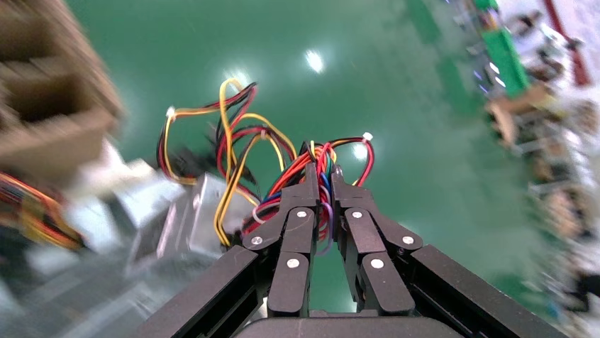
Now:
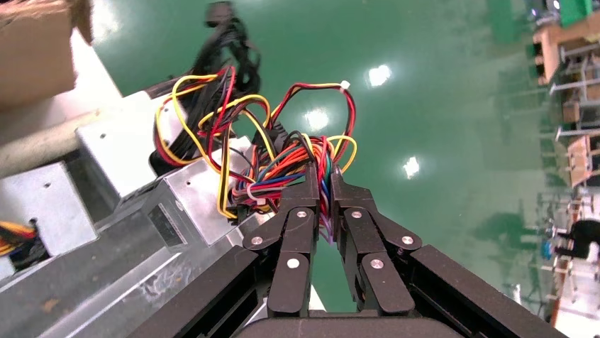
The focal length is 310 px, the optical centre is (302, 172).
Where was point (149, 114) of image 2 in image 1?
[149, 175]
